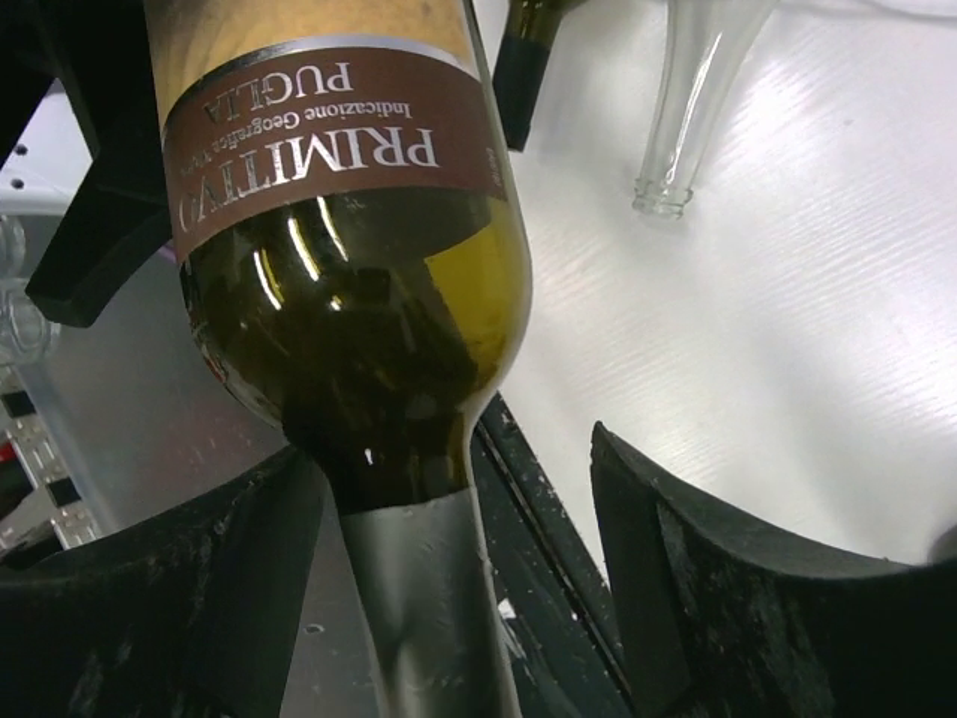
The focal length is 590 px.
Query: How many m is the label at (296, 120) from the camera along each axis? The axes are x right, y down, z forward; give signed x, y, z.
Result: (-0.031, -0.040, 0.097)
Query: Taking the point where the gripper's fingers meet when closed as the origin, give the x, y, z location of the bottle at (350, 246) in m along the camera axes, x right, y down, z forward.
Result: (-0.015, -0.039, -0.053)
